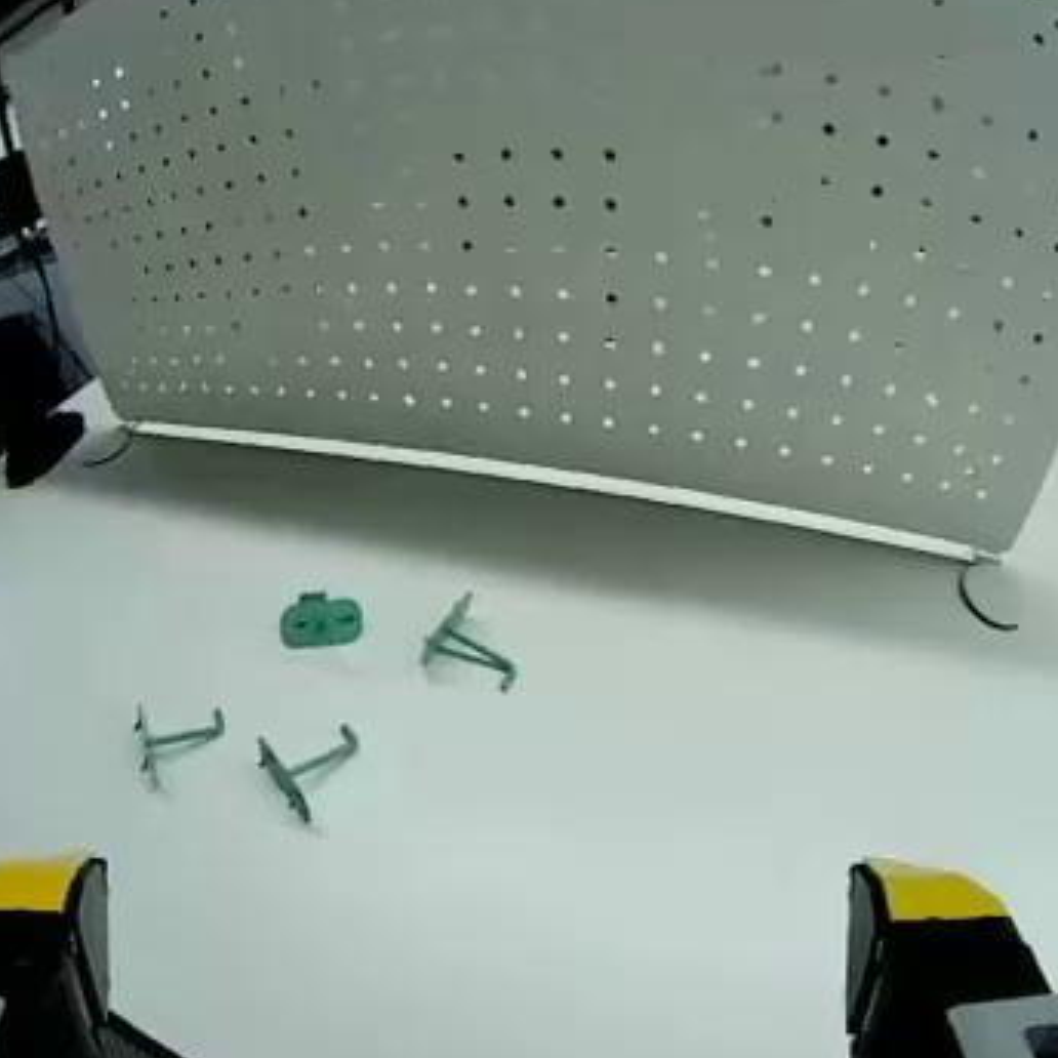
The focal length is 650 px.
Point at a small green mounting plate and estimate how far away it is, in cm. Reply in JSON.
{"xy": [321, 622], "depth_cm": 33.2}
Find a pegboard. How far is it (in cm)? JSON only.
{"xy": [678, 170], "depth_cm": 25.0}
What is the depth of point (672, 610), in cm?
32.3
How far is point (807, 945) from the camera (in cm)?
19.3
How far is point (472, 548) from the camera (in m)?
0.373
